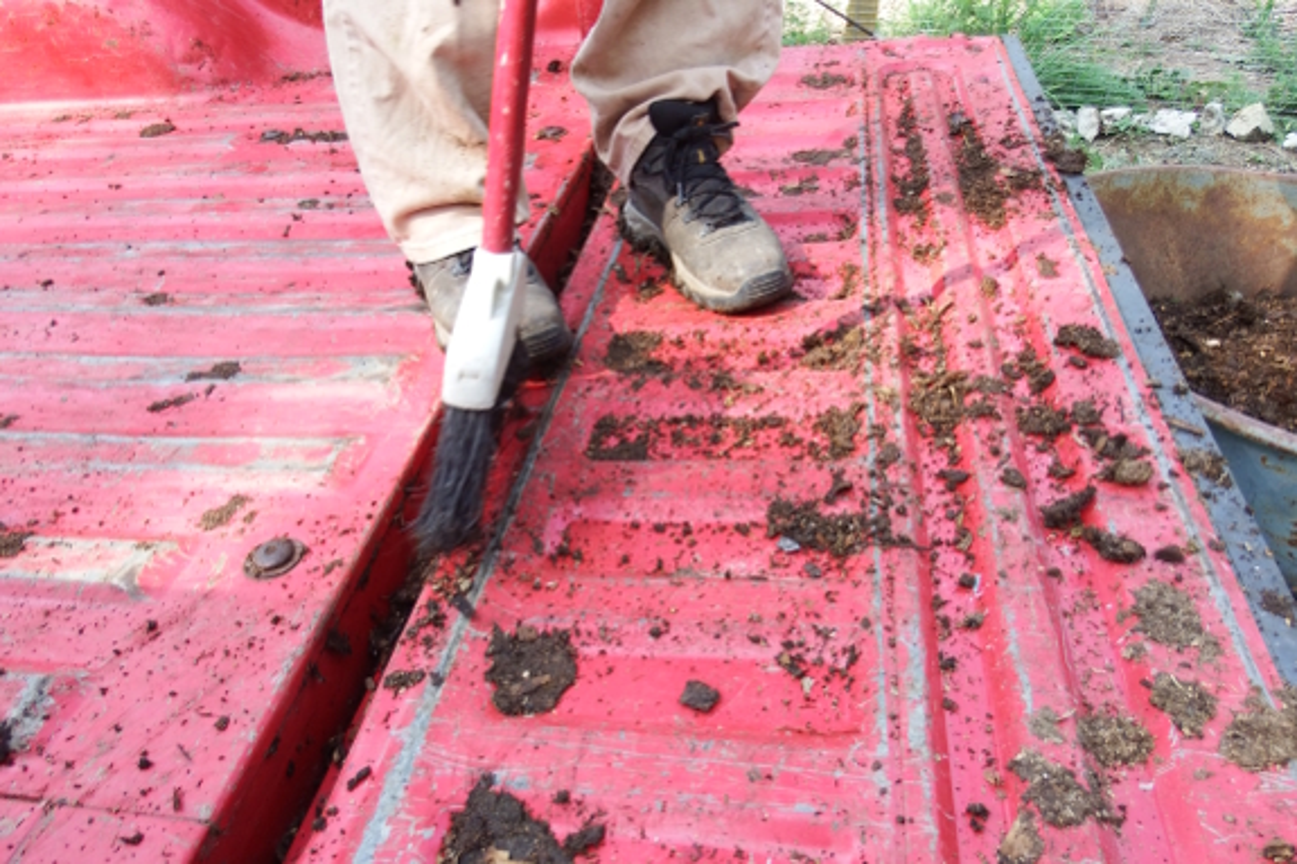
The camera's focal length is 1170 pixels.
> What's the range from the camera to the work boot @ (702,215)?
About 128.4 cm.
> What's the range from the camera to the boot sole @ (693,283)?
About 127.9 cm.
> What's the range from the camera to the surface at (325,314)?
About 133.9 cm.
> What's the range from the camera to the surface at (790,492)?
About 106.4 cm.
> What's the range from the camera to the surface at (1246,693)?
About 88.3 cm.
> What's the range from the camera to the surface at (653,666)?
About 95.5 cm.
